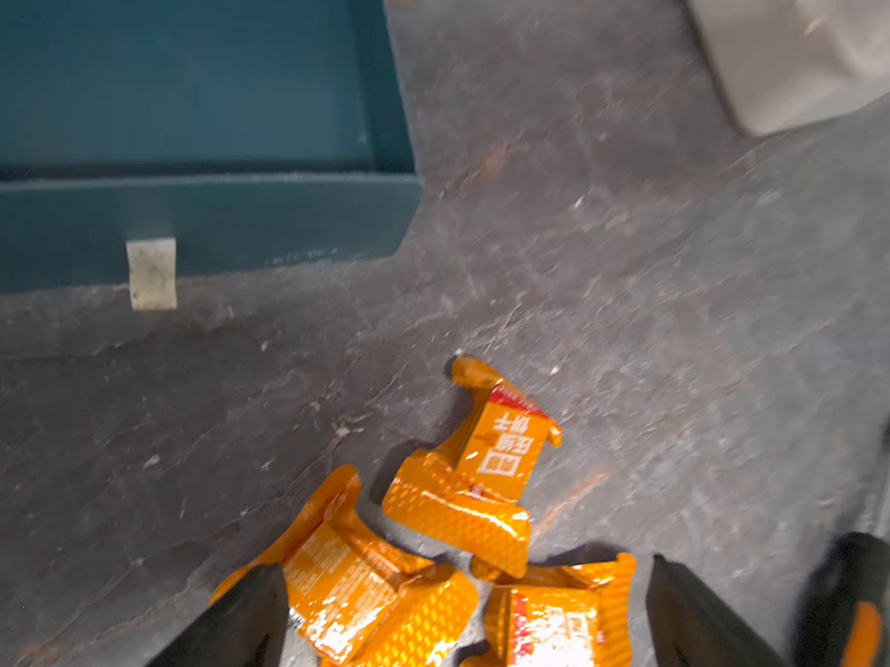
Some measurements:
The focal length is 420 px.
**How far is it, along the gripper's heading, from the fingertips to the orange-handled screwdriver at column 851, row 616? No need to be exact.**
8 cm

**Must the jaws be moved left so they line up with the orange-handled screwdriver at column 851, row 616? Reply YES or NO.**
NO

